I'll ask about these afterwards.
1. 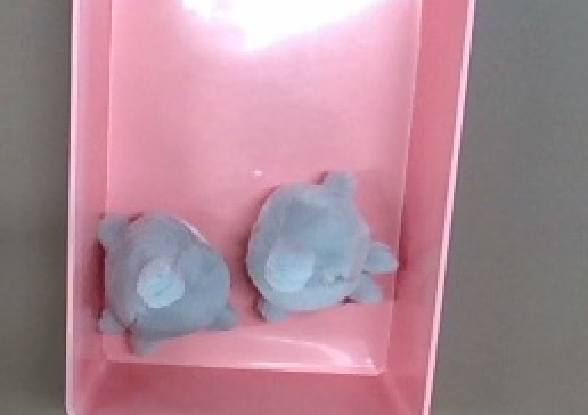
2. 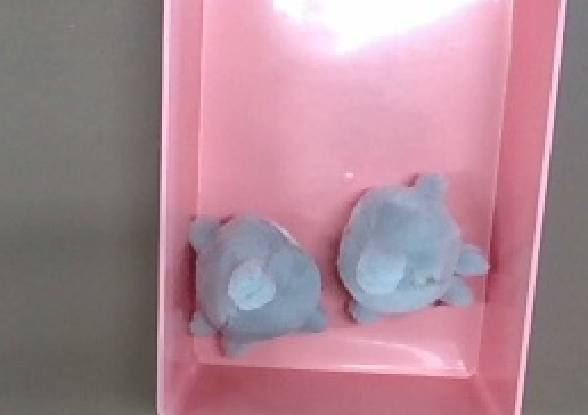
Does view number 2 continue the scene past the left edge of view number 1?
yes

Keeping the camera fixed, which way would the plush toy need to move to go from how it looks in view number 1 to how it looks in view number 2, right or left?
right

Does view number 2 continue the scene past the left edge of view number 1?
yes

